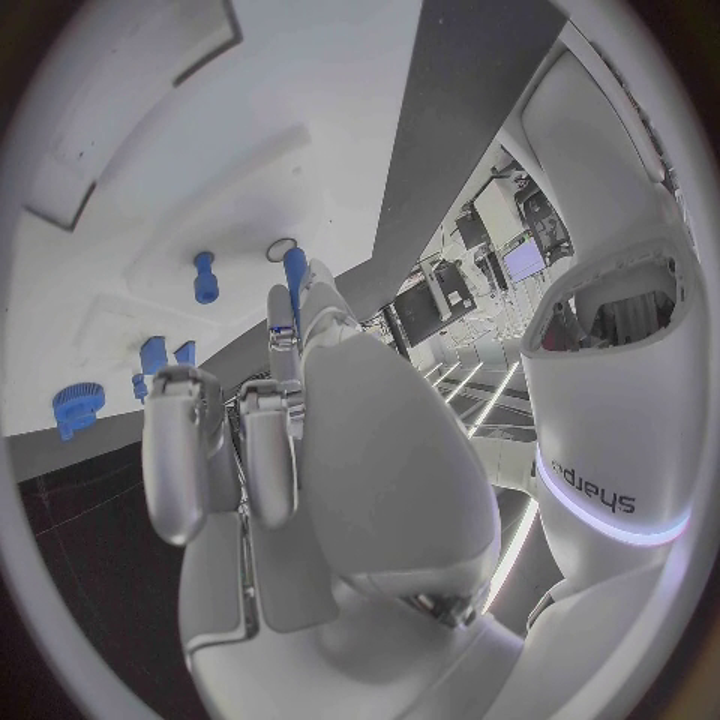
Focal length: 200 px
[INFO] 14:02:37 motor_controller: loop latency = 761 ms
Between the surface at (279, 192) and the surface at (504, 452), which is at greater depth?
The more distant is the surface at (504, 452).
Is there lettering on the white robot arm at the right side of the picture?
Yes, there is dark lettering on the robot arm.
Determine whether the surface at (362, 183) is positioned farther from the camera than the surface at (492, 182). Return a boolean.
false
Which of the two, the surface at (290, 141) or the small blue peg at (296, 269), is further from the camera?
The more distant is the small blue peg at (296, 269).
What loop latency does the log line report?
761 ms
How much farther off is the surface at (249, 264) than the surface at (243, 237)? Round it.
2 centimetres farther.
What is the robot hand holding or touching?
A blue peg-like piece
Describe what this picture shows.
A fisheye view shows a grey robot hand at a white tabletop with several small blue parts on it, with a white robot arm and a cluttered room in the background.
